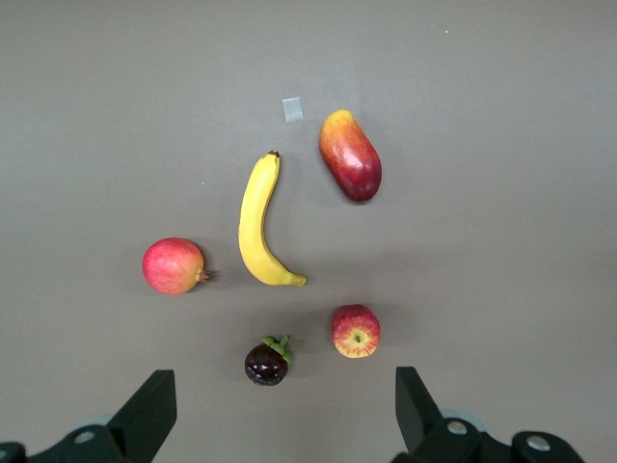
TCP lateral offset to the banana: left: 6 cm
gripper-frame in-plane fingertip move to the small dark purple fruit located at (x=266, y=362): left: 5 cm / down: 14 cm
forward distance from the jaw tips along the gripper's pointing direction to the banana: 34 cm
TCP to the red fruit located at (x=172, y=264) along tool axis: 32 cm
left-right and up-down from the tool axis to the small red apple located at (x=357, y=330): right: 7 cm / down: 9 cm
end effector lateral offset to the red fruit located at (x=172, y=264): left: 17 cm
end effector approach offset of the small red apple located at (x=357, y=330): 32 cm
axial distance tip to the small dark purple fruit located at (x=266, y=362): 33 cm
